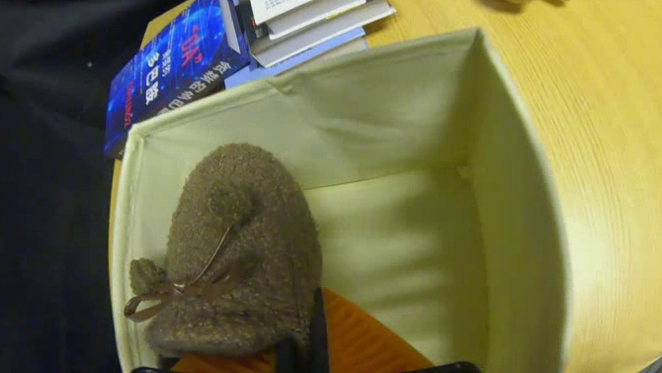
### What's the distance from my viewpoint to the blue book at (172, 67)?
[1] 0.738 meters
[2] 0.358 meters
[2]

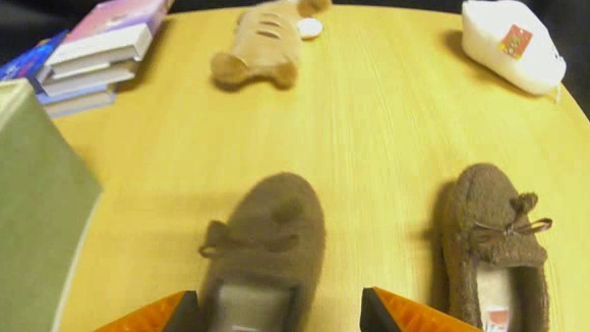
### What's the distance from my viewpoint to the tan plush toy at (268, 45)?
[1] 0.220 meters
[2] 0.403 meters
[2]

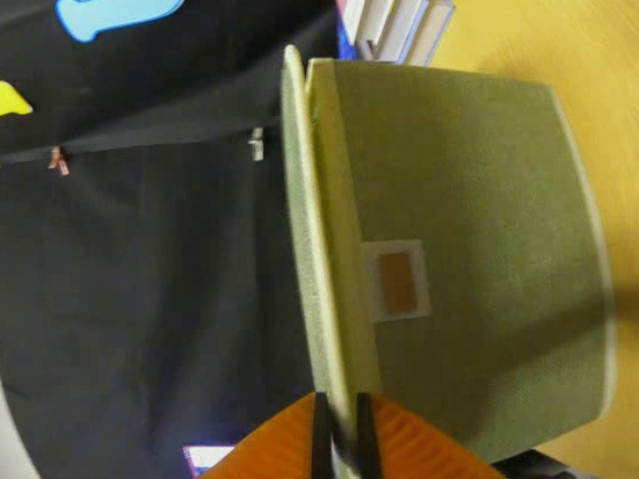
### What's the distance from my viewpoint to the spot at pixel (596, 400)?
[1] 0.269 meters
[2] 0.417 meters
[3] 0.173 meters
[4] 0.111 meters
[3]

